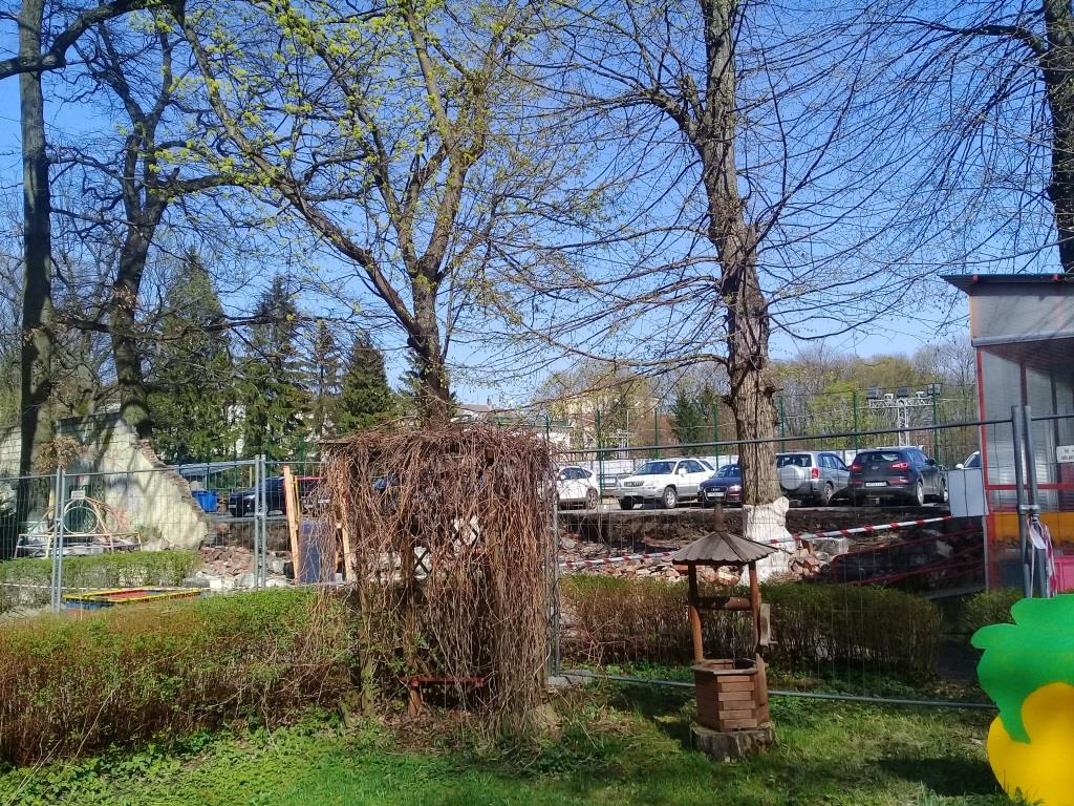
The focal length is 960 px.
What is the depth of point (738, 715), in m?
5.750
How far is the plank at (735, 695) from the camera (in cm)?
576.5
